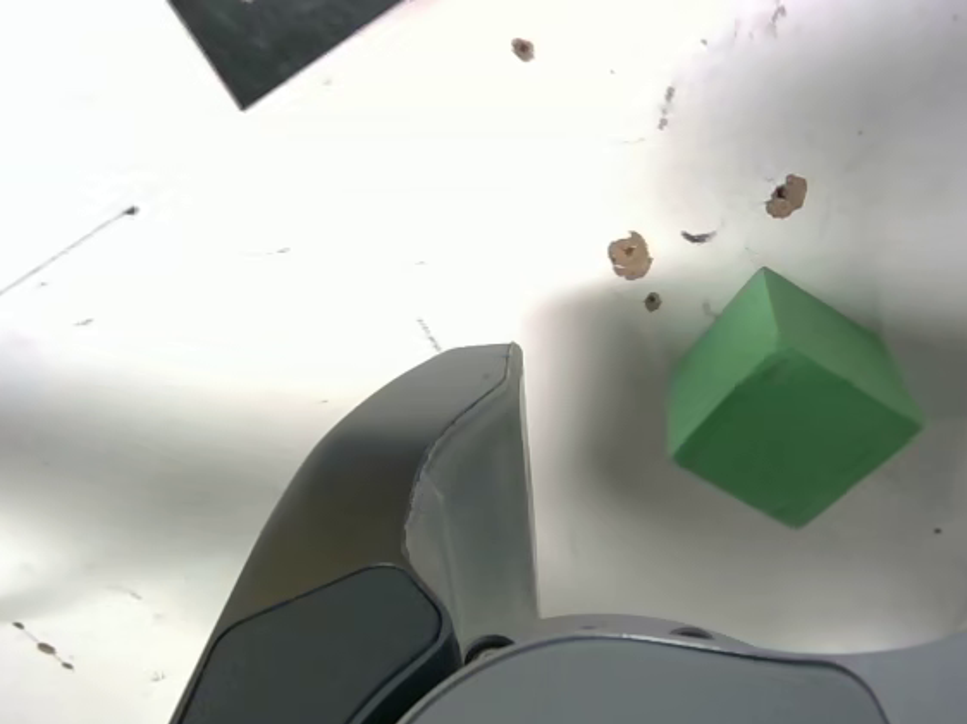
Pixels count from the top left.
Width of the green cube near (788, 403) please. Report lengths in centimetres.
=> 5.3 centimetres
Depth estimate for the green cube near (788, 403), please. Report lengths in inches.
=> 5.7 inches
